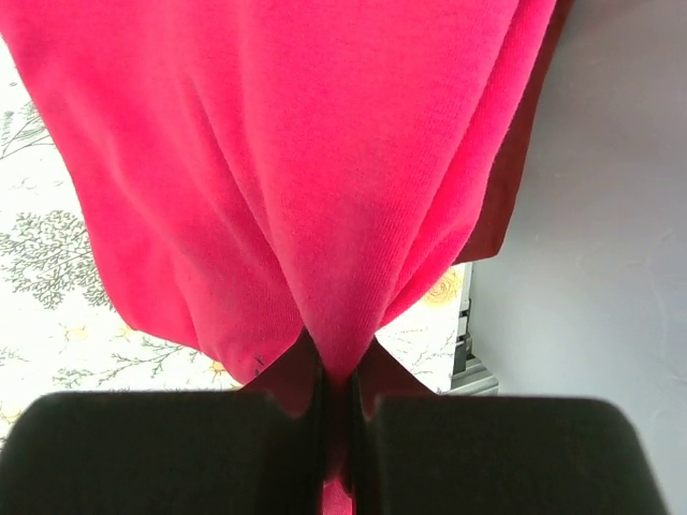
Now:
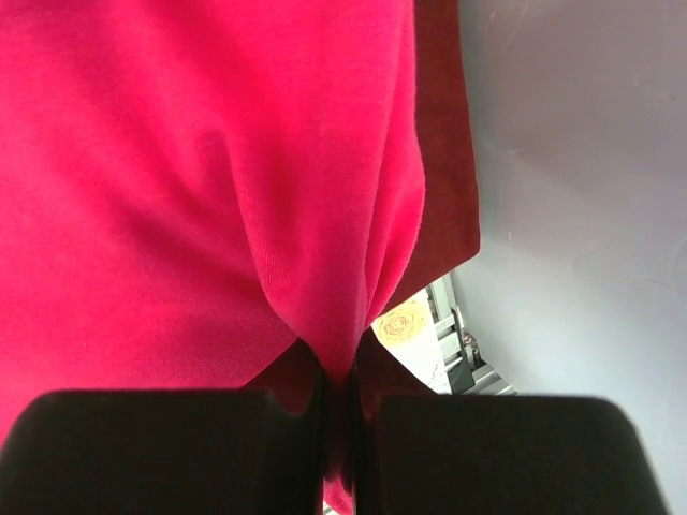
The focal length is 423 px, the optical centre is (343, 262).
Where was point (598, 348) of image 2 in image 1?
[586, 322]
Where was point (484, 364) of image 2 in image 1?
[474, 357]
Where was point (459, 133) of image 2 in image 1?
[524, 155]
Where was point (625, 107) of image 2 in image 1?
[645, 150]
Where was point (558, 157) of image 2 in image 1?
[592, 179]
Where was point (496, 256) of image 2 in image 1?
[514, 255]
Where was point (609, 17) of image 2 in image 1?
[647, 97]
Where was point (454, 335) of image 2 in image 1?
[465, 318]
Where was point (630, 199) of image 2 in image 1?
[635, 208]
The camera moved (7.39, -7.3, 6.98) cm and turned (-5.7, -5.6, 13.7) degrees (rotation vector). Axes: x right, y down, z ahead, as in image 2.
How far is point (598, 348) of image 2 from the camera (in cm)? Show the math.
Same point in image 1: (586, 322)
Lens distortion: small
With the camera's turn undone = (586, 322) rotated by (5.7, 5.6, -13.7) degrees = (646, 215)
Parallax in y = 215 - 348 = -133 px
Pixels from centre = 215 - 262 = -47 px
Depth = (focal length × move down - pixels from centre × move ahead) / parallax = (423 × (-7.3) - (-47) × 6.98) / (-133) = (-3087.9 - (-328.06)) / (-133) = -2759.84 / (-133) = 20.8 cm
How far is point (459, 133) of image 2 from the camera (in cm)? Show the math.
Same point in image 1: (524, 155)
Lens distortion: small
With the camera's turn undone = (524, 155) rotated by (5.7, 5.6, -13.7) degrees = (544, 54)
Parallax in x = 544 - 459 = 85 px
Pixels from centre = 544 - 343 = 201 px
Depth = (focal length × move right - pixels from centre × move ahead) / parallax = (423 × 7.39 - 201 × 6.98) / 85 = (3125.97 - 1402.98) / 85 = 1722.99 / 85 = 20.3 cm
